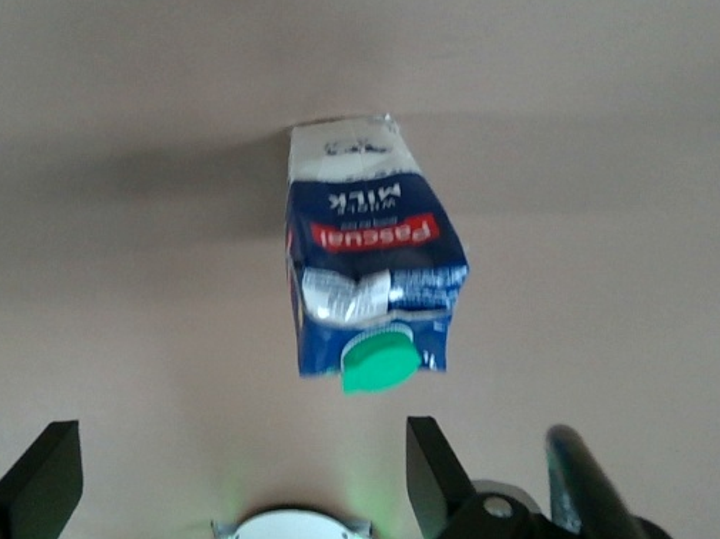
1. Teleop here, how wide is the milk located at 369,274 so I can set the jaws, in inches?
About 2.9 in
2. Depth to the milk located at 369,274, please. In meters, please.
About 0.222 m
